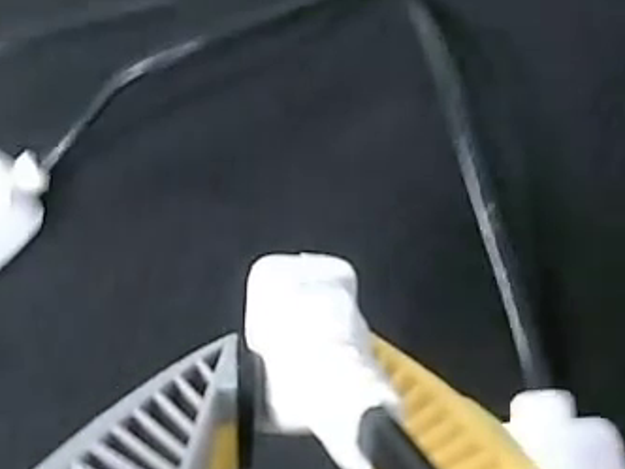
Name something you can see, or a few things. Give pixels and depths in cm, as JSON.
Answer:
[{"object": "white plug", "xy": [305, 311], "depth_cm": 12.3}]

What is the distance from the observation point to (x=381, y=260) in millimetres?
210

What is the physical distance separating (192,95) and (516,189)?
0.108 metres

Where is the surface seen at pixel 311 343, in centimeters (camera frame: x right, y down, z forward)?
(0.0, 1.5, 11.9)

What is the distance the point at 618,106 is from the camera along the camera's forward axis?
20.5 cm

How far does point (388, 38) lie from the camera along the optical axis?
0.242 meters

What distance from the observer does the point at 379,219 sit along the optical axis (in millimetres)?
216

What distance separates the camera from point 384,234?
0.213m

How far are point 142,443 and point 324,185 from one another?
0.131 metres

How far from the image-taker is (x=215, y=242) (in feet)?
0.764

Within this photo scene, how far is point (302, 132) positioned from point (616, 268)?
0.306 feet

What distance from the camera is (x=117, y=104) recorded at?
275 millimetres

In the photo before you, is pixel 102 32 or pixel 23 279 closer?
pixel 23 279

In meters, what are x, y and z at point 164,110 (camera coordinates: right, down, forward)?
(-0.046, -0.039, 0.265)

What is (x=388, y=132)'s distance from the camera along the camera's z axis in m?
0.227

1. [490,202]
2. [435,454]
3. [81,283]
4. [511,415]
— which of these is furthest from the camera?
[81,283]

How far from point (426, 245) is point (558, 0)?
0.250ft

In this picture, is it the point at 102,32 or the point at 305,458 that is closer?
the point at 305,458
